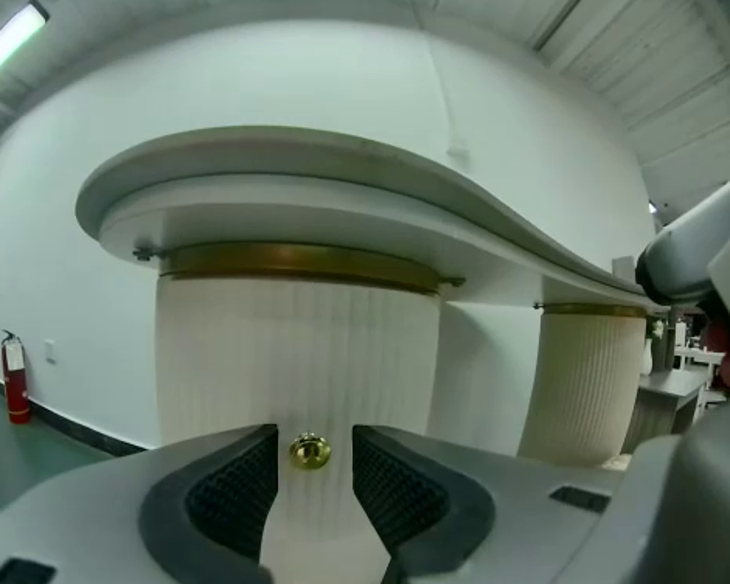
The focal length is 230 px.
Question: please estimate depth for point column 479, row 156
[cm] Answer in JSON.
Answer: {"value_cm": 88.1}

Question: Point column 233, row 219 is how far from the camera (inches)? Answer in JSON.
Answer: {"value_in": 4.5}

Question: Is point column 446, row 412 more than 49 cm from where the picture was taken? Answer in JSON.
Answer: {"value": true}

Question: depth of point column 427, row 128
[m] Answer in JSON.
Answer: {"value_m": 0.845}

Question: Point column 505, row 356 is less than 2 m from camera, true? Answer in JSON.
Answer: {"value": true}

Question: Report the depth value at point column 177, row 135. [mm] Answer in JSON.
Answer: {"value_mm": 74}

